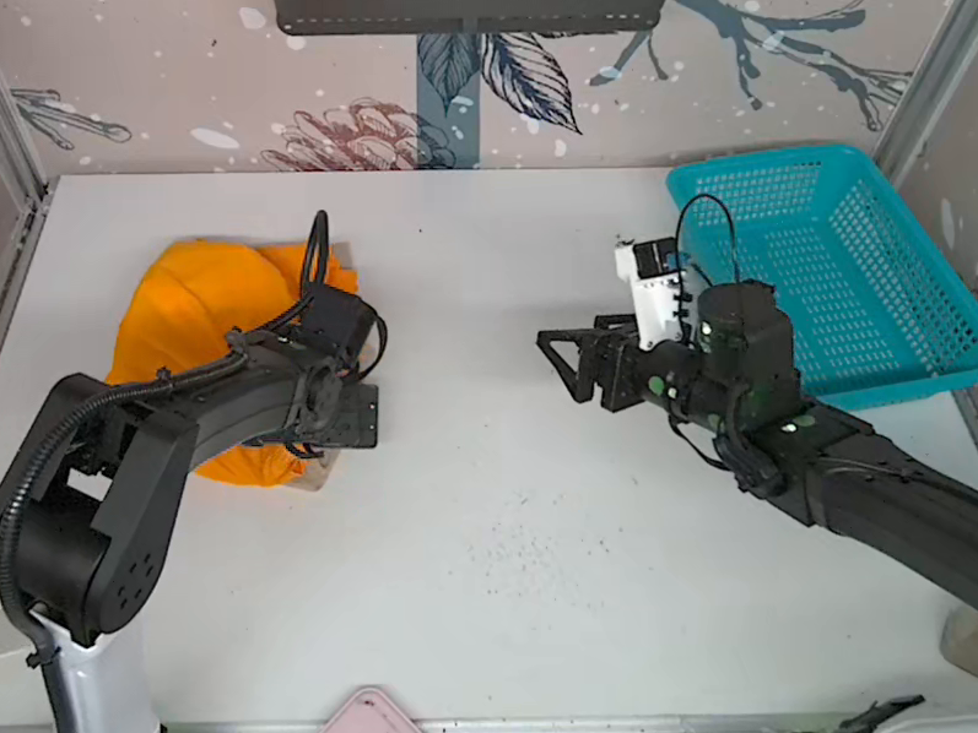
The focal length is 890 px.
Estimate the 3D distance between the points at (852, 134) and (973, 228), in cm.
20.8
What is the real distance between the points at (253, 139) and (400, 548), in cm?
59.8
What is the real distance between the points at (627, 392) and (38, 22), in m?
0.822
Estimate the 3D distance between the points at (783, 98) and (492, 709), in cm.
83.3
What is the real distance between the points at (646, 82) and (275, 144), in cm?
50.2
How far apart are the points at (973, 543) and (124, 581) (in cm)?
48.0
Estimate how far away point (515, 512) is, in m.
0.920
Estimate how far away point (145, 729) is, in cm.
64.2
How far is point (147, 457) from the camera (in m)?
0.509
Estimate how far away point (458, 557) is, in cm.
89.3
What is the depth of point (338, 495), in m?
0.939
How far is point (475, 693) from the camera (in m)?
0.809
